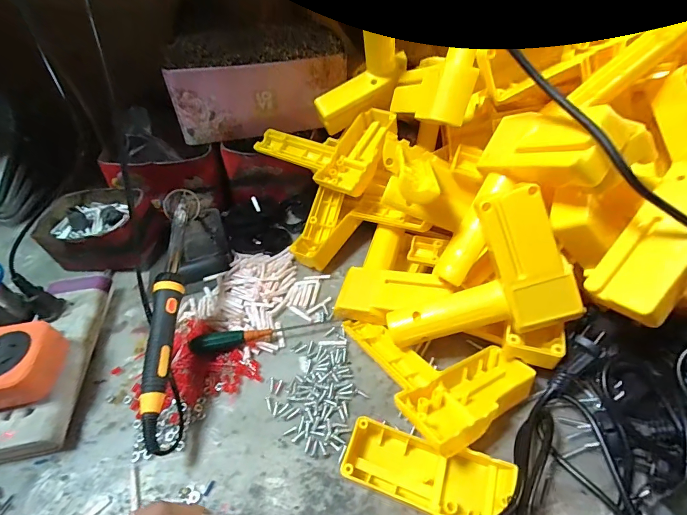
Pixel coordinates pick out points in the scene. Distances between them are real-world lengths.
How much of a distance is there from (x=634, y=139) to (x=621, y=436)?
203 mm

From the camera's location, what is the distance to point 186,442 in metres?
0.297

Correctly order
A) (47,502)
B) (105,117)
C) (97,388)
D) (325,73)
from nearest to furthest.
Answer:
(47,502) → (97,388) → (325,73) → (105,117)

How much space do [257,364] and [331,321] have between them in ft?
0.269

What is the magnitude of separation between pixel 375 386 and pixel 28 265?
1.382 ft

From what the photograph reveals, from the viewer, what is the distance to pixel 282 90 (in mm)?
429

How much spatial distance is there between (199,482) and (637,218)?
367 millimetres

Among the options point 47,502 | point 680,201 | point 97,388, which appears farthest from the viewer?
point 97,388

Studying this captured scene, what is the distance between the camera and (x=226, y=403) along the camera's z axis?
1.047 ft

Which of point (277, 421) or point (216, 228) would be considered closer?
point (277, 421)

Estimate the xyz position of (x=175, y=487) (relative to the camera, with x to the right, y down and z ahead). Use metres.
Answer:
(-0.127, 0.173, 0.276)

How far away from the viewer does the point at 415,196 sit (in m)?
0.267

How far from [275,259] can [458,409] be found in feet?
0.810

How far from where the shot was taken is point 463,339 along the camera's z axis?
351mm

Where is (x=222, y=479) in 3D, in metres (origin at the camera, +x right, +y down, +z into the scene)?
(-0.092, 0.169, 0.279)

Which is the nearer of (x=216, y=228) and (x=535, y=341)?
(x=535, y=341)

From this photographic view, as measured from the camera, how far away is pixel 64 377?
0.310 m

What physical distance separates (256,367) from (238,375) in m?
0.017

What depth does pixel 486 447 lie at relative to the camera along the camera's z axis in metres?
0.290

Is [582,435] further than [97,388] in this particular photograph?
No

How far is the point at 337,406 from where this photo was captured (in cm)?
31.1

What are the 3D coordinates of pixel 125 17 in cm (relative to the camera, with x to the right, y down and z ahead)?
(-29.4, -32.3, 49.3)

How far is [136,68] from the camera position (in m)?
0.529
